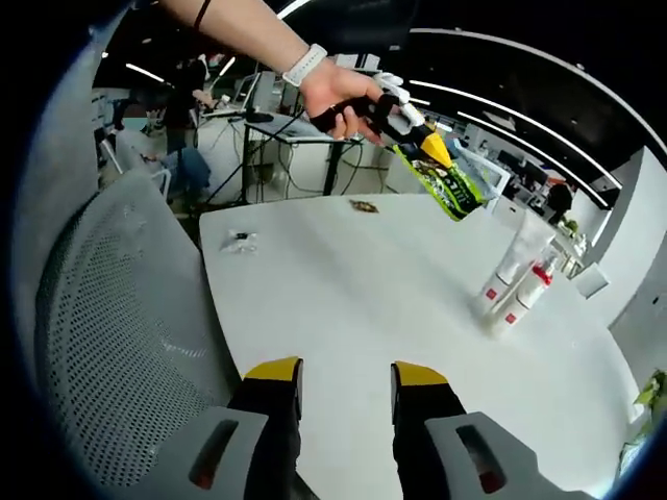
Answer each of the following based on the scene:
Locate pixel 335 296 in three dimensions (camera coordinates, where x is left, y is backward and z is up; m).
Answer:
(0.016, -0.280, -0.045)

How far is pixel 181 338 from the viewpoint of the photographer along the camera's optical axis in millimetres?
151

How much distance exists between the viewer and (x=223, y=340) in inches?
7.95

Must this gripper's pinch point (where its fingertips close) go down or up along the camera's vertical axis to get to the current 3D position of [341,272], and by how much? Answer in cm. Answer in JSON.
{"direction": "up", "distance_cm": 3.9}

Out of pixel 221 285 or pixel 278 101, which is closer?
pixel 221 285

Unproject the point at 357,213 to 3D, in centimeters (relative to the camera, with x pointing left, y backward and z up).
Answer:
(-2.4, -48.5, 10.8)

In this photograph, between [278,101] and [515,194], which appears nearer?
[515,194]

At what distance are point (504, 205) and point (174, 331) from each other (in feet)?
8.00

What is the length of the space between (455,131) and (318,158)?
4.90 meters

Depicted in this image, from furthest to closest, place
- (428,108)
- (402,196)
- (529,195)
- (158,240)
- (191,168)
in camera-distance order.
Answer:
(428,108) > (529,195) > (191,168) > (402,196) > (158,240)

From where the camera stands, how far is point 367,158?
3418mm

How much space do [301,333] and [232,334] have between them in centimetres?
7.5

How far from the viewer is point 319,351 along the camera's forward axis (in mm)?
214

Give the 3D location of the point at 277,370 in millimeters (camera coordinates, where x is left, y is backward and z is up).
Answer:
(32, -89, -50)

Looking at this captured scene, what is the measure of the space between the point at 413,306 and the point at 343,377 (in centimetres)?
14.9

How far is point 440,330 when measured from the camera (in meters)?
0.27

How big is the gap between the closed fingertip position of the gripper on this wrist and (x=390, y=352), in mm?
120

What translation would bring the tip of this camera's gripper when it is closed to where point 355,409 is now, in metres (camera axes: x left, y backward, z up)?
(0.003, -0.044, -0.084)

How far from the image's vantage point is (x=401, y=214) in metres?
0.55

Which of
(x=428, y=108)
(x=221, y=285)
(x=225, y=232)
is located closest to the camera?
(x=221, y=285)

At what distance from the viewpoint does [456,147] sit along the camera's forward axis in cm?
26.2

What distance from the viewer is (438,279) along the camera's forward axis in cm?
36.2

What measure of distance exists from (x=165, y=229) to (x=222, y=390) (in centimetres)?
19.6

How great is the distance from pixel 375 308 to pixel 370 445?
0.17 metres

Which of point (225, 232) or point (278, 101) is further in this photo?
point (278, 101)

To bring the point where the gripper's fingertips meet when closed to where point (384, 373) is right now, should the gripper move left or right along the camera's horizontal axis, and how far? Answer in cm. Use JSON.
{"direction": "right", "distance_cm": 2.7}

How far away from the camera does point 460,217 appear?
0.721ft
